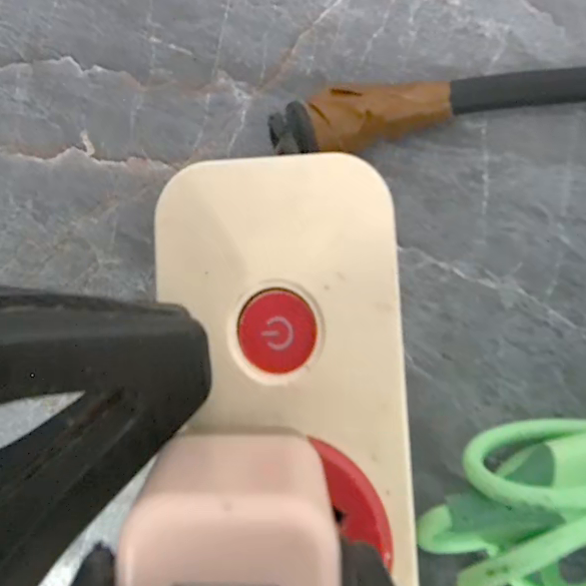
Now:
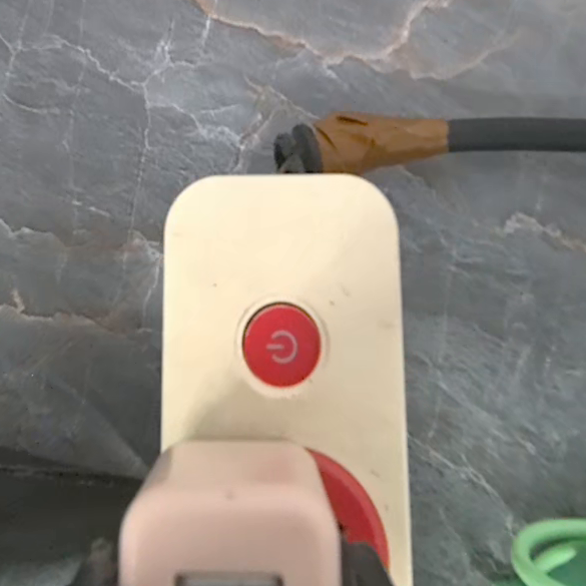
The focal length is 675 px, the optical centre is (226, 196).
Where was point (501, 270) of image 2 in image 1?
out of view
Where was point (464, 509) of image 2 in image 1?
out of view
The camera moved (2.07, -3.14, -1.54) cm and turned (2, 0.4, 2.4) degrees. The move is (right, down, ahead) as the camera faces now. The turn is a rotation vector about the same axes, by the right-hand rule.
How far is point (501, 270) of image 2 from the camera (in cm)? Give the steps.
Match in image 1: out of view, so can't triangulate
Depth by eye ≈ 16.2 cm
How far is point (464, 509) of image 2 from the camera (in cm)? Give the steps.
Match in image 1: out of view, so can't triangulate
Depth by eye ≈ 15.6 cm
